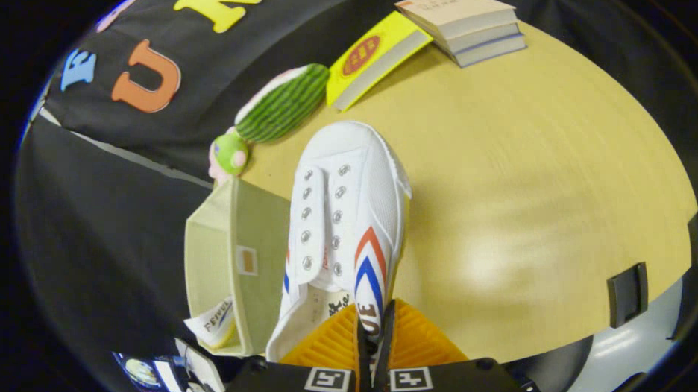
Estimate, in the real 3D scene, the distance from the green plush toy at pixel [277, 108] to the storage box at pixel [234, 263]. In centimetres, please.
~41.1 cm
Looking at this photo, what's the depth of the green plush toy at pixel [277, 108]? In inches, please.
~19.9 in
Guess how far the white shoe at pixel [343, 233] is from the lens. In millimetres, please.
~139 mm
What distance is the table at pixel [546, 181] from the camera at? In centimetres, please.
~21.5 cm
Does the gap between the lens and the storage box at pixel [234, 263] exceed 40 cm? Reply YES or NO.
NO
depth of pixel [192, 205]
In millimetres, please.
~1008 mm
